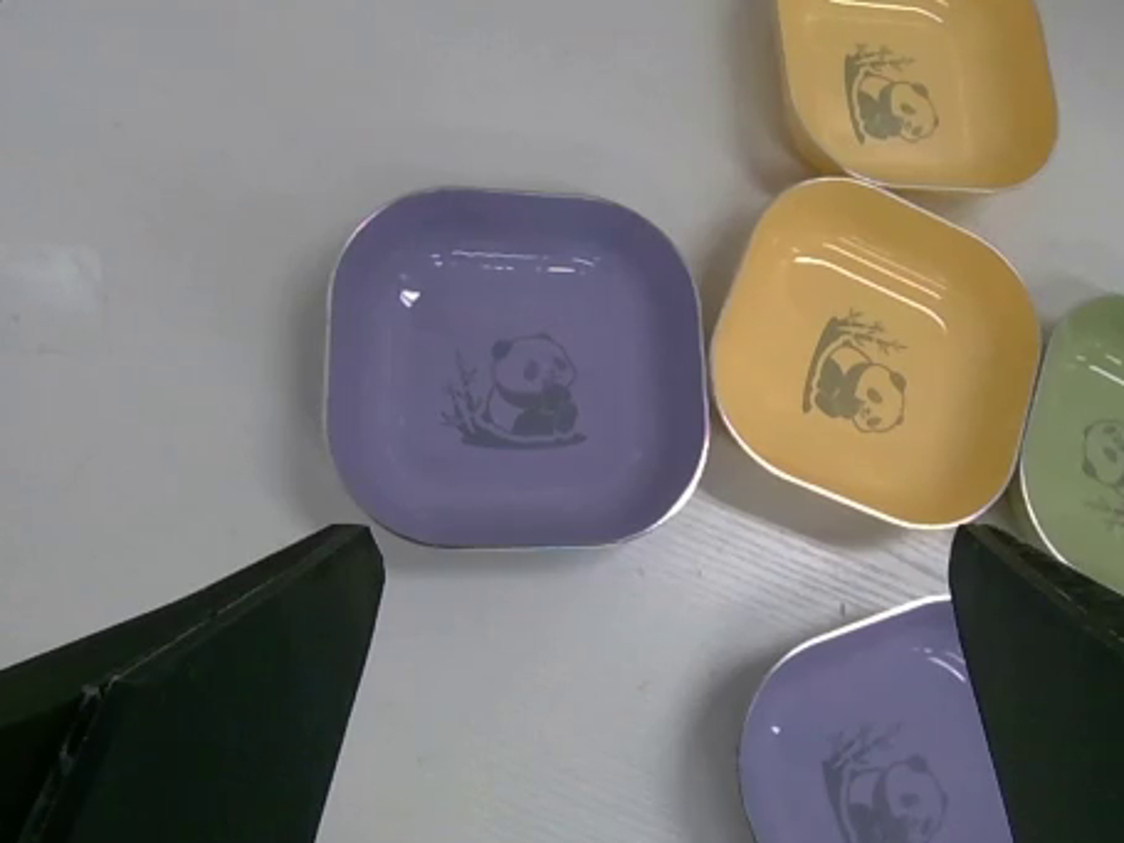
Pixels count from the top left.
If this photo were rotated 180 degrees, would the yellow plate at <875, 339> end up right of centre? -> no
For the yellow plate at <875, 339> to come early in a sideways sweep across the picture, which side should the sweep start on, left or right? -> right
